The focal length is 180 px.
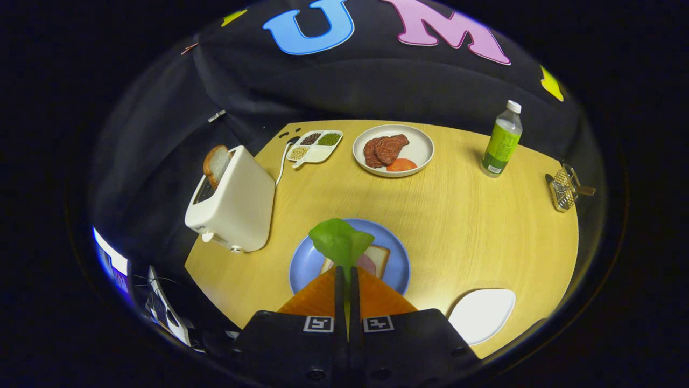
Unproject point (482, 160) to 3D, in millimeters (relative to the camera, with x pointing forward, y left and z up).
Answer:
(327, -323, 113)

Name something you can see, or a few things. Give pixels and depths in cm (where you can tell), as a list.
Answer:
- tomato slice (401, 165): 38.8 cm
- green-labelled bottle (502, 141)
- white toaster (234, 202): 26.7 cm
- leafy greens (340, 243)
- blue plate (307, 264): 29.2 cm
- white divided dish (314, 146): 49.3 cm

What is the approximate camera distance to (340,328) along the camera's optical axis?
0.06 m

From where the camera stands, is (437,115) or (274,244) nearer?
(274,244)

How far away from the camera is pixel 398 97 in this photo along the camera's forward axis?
462 millimetres

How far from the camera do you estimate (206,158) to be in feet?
0.80

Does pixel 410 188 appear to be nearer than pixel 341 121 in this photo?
Yes

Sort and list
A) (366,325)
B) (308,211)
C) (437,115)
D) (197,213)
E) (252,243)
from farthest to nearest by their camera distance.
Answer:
(437,115) → (308,211) → (252,243) → (197,213) → (366,325)

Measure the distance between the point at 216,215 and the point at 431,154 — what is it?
45.4cm

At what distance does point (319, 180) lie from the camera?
42.6 centimetres

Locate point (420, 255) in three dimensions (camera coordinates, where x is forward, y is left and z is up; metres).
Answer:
(0.272, -0.123, -0.107)

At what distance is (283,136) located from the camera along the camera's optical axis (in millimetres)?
631

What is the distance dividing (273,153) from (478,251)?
0.66 metres

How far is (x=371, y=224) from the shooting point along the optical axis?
292 mm

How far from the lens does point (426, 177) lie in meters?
0.36

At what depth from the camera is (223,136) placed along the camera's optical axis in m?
0.72

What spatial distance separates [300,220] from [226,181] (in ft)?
0.59

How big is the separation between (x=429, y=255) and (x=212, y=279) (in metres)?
0.51
